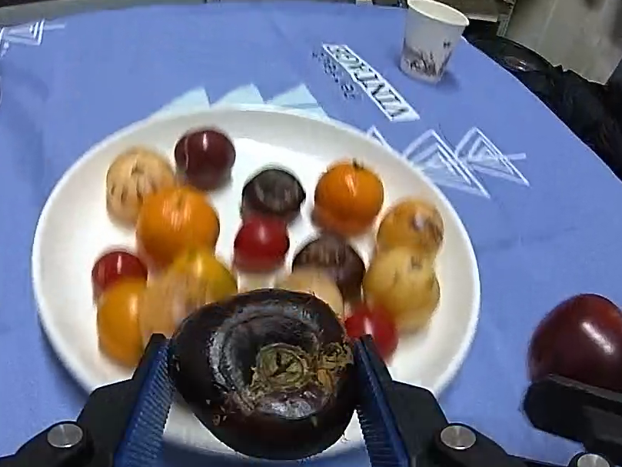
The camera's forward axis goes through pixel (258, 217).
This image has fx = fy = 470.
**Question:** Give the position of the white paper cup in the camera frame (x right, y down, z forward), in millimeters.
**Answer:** 186, -213, 460

